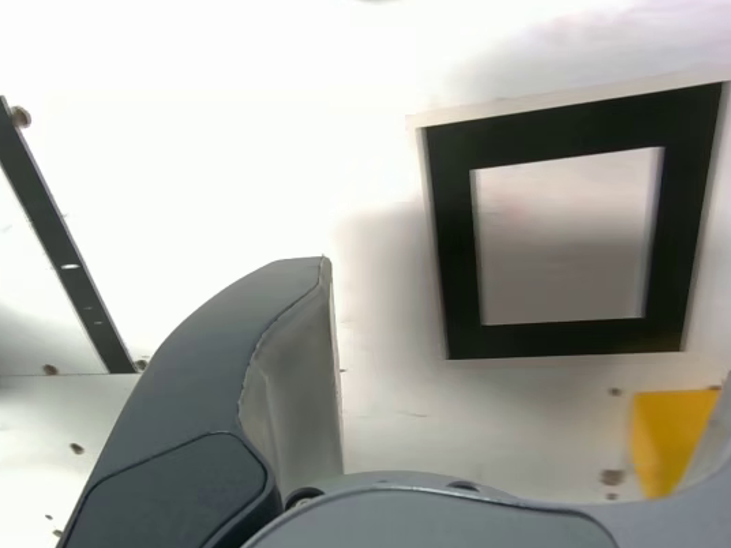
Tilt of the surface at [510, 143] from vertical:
90°
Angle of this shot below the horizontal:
60°
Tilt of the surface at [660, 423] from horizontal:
88°
